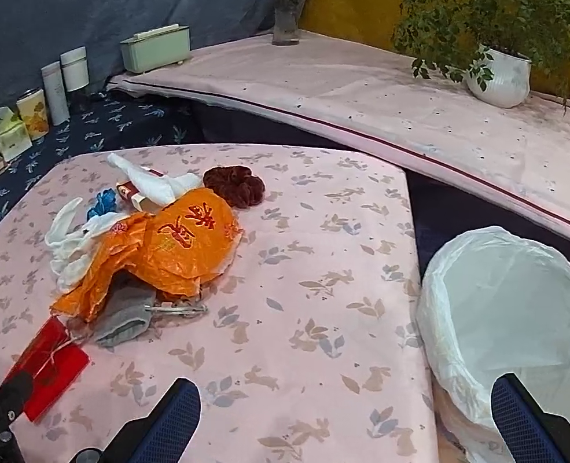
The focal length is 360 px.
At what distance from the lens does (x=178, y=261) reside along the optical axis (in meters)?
0.31

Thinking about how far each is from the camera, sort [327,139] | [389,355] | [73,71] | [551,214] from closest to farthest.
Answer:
[389,355] → [551,214] → [327,139] → [73,71]

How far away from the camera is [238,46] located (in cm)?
112.5

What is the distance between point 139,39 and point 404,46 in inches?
28.18

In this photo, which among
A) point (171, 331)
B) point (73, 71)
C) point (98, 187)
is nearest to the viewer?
point (171, 331)

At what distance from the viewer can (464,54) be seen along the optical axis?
695 millimetres

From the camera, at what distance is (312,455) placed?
0.708 feet

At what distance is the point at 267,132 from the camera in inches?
27.77

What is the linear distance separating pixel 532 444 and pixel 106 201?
0.48 metres

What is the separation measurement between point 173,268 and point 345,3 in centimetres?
121.0

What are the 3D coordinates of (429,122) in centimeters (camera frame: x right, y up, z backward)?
(25.0, 20.4, -59.0)

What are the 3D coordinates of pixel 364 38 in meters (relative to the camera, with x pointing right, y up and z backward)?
(0.258, 0.719, -1.162)

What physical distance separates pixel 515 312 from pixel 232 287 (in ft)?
1.17

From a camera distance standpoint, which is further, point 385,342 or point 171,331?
point 171,331

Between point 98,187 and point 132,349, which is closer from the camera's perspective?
point 132,349

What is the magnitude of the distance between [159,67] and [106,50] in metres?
0.22

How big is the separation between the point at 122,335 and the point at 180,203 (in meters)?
0.14

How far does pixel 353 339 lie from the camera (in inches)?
11.43

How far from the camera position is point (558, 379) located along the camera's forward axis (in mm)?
324

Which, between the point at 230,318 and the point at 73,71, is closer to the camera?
the point at 230,318

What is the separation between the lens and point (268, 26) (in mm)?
1314

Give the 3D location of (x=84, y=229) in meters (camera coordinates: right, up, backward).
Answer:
(-0.241, 0.010, -0.382)

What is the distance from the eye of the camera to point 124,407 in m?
0.25
